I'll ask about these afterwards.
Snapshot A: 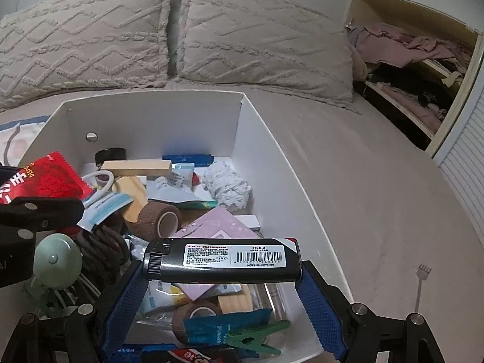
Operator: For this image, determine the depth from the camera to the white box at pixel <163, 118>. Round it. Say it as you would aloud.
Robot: Twenty-nine centimetres.
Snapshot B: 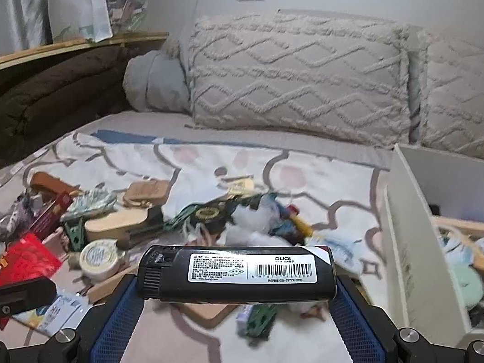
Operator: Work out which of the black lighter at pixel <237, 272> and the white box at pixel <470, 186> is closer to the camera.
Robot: The black lighter.
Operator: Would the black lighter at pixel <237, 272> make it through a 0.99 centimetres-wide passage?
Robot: No.
